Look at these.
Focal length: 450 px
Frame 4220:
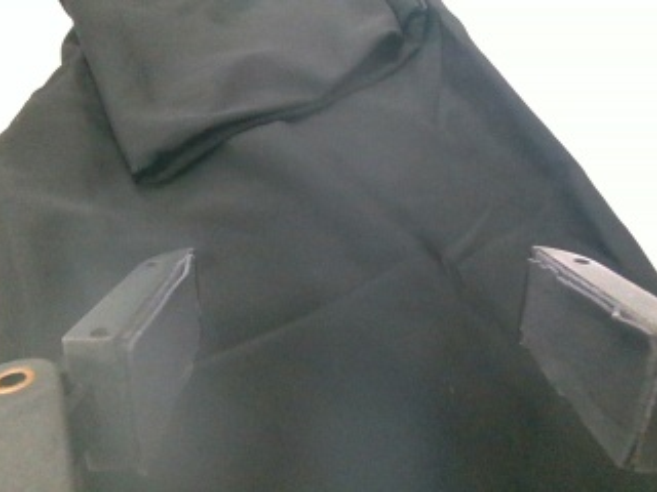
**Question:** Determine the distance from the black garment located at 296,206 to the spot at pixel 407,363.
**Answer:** Around 7.0 cm.

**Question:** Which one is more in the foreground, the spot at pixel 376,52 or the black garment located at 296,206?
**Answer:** The black garment located at 296,206.

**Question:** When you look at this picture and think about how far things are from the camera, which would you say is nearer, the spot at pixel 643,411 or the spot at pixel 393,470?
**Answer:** The spot at pixel 643,411.

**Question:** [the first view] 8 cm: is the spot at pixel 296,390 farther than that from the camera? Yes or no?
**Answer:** Yes.

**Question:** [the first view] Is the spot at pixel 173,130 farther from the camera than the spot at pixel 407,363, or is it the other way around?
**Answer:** The spot at pixel 173,130.

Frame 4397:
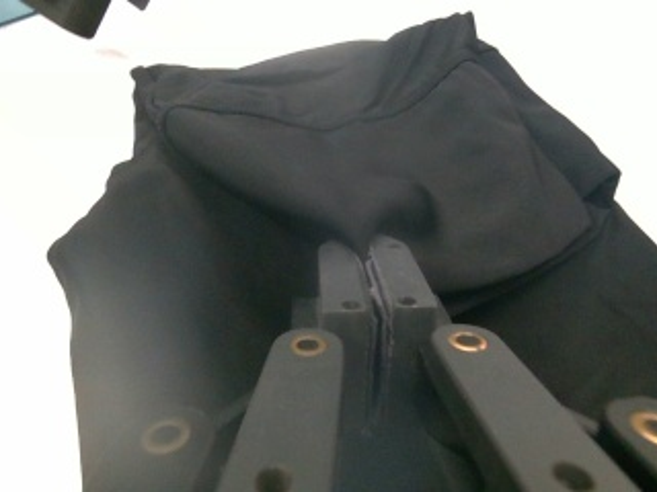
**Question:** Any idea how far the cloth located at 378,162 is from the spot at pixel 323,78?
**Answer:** Around 5.1 cm.

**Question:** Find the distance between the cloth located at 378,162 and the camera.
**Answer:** Around 17.1 cm.

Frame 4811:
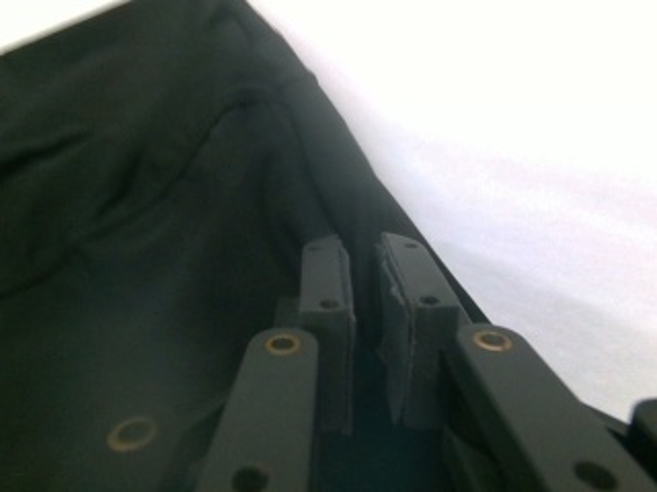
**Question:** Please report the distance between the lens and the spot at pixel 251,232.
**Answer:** Around 14.4 cm.

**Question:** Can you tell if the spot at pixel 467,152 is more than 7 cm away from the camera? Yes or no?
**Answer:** Yes.

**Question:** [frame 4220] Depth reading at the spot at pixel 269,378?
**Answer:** Around 13.2 cm.

